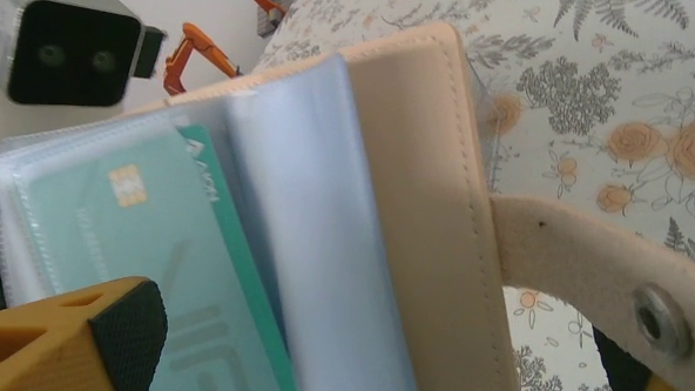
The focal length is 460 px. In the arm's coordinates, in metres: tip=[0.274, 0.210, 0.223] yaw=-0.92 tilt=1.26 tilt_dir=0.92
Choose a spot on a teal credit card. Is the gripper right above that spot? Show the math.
Teal credit card: pixel (153, 237)
Spot straight below the gripper: (485, 345)
Gap right in the image ≈ -0.063 m
Gap up in the image ≈ 0.025 m
Image right, in the arm's axes = (cos(yaw), sin(yaw)) = (cos(-0.92), sin(-0.92)) = (0.606, -0.796)
Image up, in the arm's axes = (-sin(yaw), cos(yaw)) = (0.796, 0.606)
Move = gap right × image right + gap up × image up = -0.063 × (0.606, -0.796) + 0.025 × (0.796, 0.606) = (-0.018, 0.065) m
Goal = tip + move = (0.274, 0.210) + (-0.018, 0.065) = (0.256, 0.275) m
Distance to move = √((-0.018)² + 0.065²) = 0.067 m
Lined up (within 0.02 m)? 0.067 ≥ 0.02, so no
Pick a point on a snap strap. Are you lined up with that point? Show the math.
Snap strap: pixel (611, 272)
Spot straight below the gripper: (485, 345)
Gap right in the image ≈ 0.042 m
Gap up in the image ≈ -0.003 m
Image right, in the arm's axes = (cos(yaw), sin(yaw)) = (cos(-0.92), sin(-0.92)) = (0.606, -0.796)
Image up, in the arm's axes = (-sin(yaw), cos(yaw)) = (0.796, 0.606)
Move = gap right × image right + gap up × image up = 0.042 × (0.606, -0.796) + (-0.003) × (0.796, 0.606) = (0.023, -0.035) m
Goal = tip + move = (0.274, 0.210) + (0.023, -0.035) = (0.297, 0.175) m
Distance to move = √(0.023² + (-0.035)²) = 0.042 m
Lined up (within 0.02 m)? 0.042 ≥ 0.02, so no
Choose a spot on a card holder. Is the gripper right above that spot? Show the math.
Card holder: pixel (423, 202)
Spot straight below the gripper: (485, 345)
Gap right in the image ≈ 0.002 m
Gap up in the image ≈ 0.029 m
Image right, in the arm's axes = (cos(yaw), sin(yaw)) = (cos(-0.92), sin(-0.92)) = (0.606, -0.796)
Image up, in the arm's axes = (-sin(yaw), cos(yaw)) = (0.796, 0.606)
Move = gap right × image right + gap up × image up = 0.002 × (0.606, -0.796) + 0.029 × (0.796, 0.606) = (0.024, 0.016) m
Goal = tip + move = (0.274, 0.210) + (0.024, 0.016) = (0.298, 0.226) m
Distance to move = √(0.024² + 0.016²) = 0.029 m
Lined up (within 0.02 m)? 0.029 ≥ 0.02, so no
